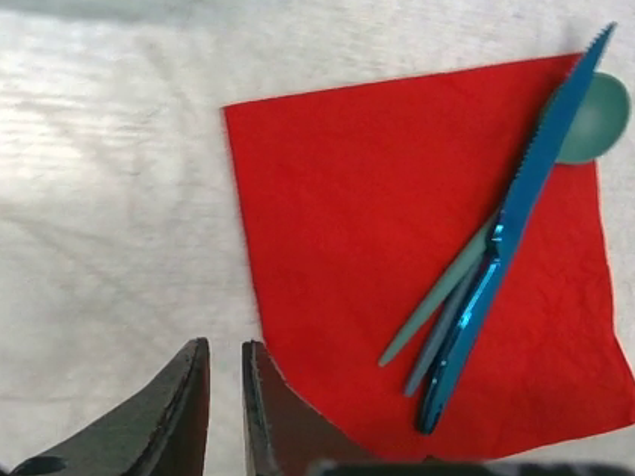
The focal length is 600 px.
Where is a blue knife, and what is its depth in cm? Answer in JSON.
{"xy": [467, 310], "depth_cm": 28.7}
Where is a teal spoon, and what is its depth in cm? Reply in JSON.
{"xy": [605, 111], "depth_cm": 28.3}
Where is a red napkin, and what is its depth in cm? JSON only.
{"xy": [366, 182], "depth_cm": 27.1}
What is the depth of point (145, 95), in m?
0.234
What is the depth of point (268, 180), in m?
0.256
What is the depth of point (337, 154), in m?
0.265
